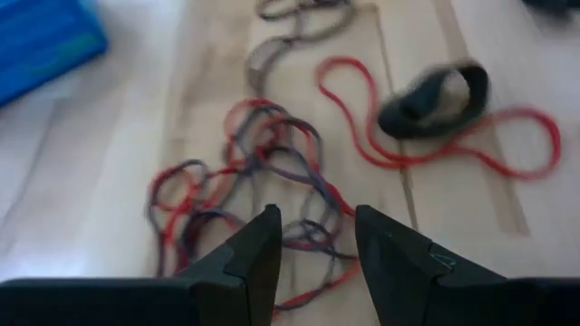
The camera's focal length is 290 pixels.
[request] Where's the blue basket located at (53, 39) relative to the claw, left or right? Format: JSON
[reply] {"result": "left"}
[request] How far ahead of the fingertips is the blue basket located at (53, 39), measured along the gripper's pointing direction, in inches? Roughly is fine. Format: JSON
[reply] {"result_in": 5}
